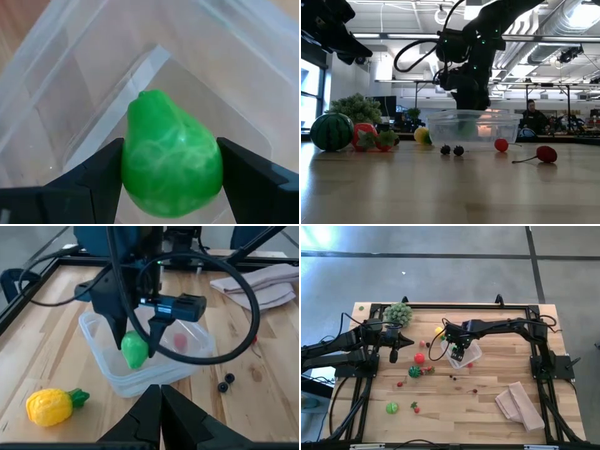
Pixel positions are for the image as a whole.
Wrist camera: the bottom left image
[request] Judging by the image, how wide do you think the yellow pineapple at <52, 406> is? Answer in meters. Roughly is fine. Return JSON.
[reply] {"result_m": 0.04}
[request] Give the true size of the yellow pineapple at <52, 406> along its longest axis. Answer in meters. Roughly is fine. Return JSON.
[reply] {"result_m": 0.07}
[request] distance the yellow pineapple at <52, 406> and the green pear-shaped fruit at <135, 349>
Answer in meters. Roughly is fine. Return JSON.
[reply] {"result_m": 0.13}
